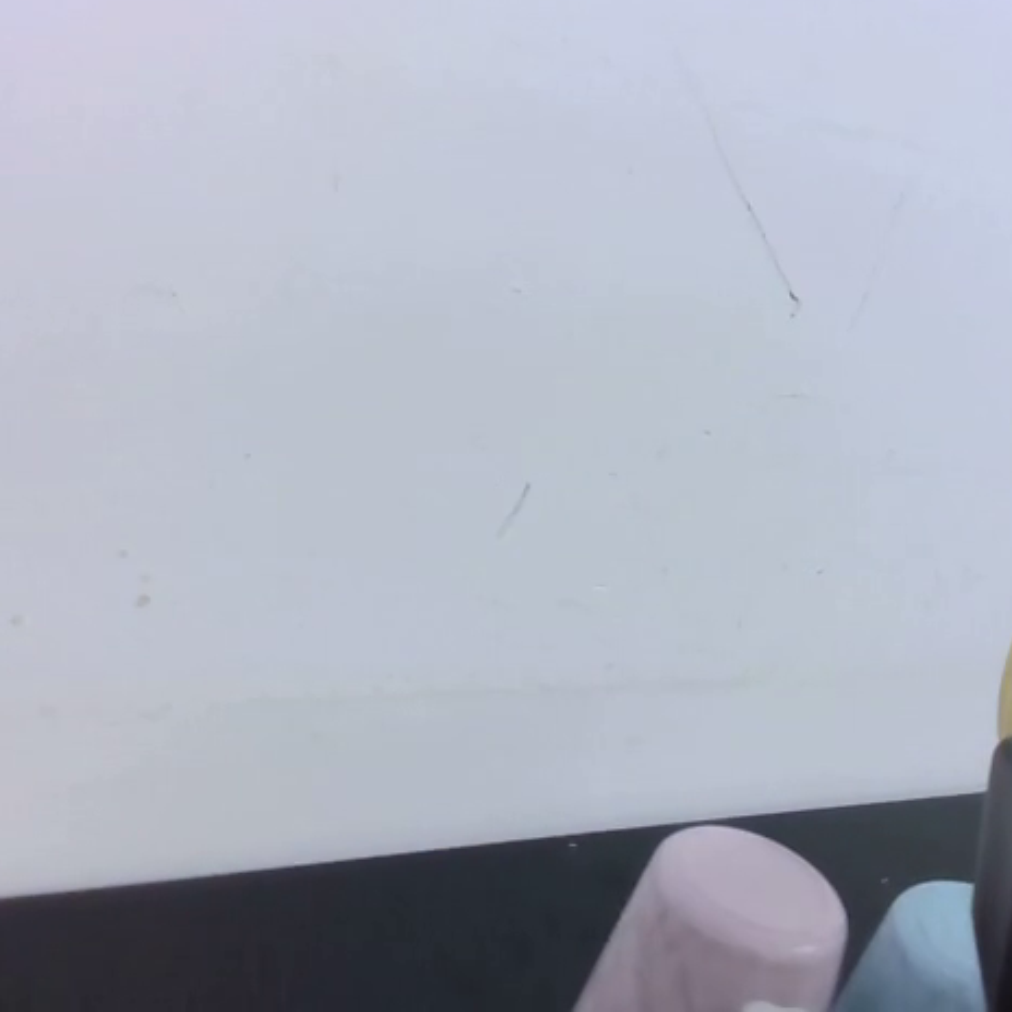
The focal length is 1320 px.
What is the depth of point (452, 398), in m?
0.542
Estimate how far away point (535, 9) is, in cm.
48.9
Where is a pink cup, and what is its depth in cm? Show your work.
Position in the image: (733, 925)
Edge pixels: (620, 919), (845, 919)
Size in pixels = 845 - 620 = 225 px
Real size ≈ 6.8 cm
Distance from the camera = focal length * real size / size in pixels = 1320 * 6.8 / 225 = 39.9 cm
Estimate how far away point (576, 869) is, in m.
0.683
